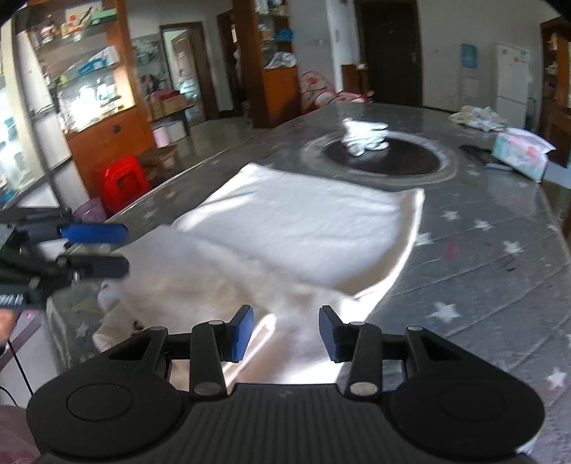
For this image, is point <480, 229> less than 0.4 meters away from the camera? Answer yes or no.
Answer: yes
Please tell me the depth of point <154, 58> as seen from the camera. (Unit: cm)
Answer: That's 317.8 centimeters.
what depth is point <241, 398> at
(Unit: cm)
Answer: Somewhere near 5.3 centimeters.
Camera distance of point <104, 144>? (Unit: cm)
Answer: Its depth is about 157.6 centimeters.
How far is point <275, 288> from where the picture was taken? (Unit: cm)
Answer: About 21.8 centimeters.
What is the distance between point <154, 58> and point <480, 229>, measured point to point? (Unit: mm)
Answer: It comes to 4908 millimeters.
